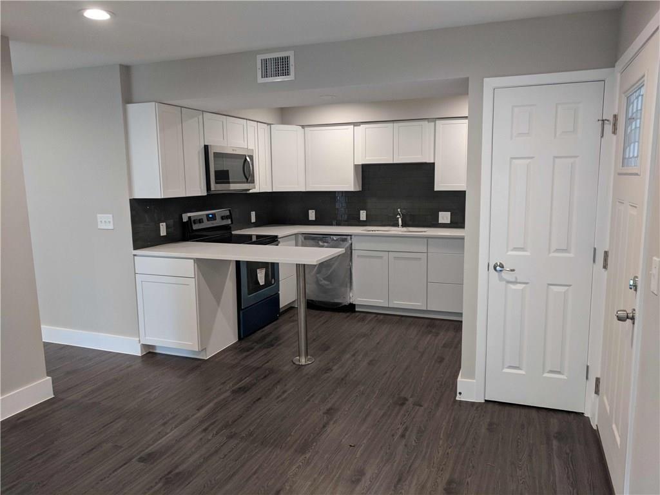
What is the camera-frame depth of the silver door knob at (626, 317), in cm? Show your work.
Opposite edges: (615, 316), (635, 316)
Physical span across the view ≈ 9.0 cm
Apparent span = 635 - 615 = 20 px
Focal length ≈ 500 px
Depth = focal length * physical span / apparent span = 500 * 9.0 / 20 = 225.0 cm
